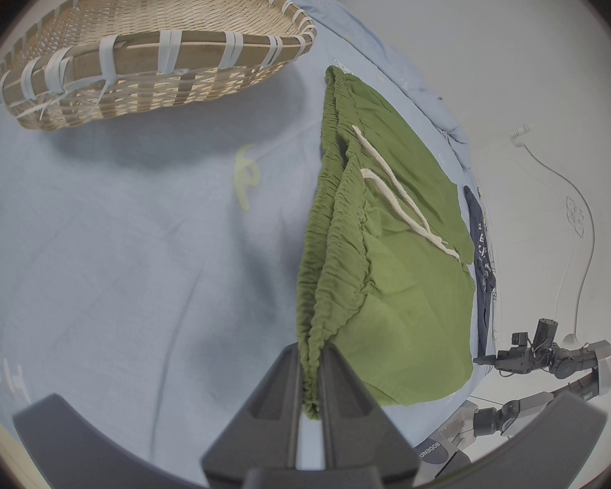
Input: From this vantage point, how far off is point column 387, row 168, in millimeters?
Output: Approx. 171 mm.
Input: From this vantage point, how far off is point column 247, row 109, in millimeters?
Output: Approx. 136 mm.
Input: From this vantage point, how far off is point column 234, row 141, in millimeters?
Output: Approx. 125 mm.
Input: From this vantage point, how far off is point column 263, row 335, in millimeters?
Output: Approx. 107 mm.
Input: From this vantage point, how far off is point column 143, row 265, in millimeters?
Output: Approx. 80 mm.
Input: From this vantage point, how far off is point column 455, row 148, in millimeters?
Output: Approx. 668 mm.
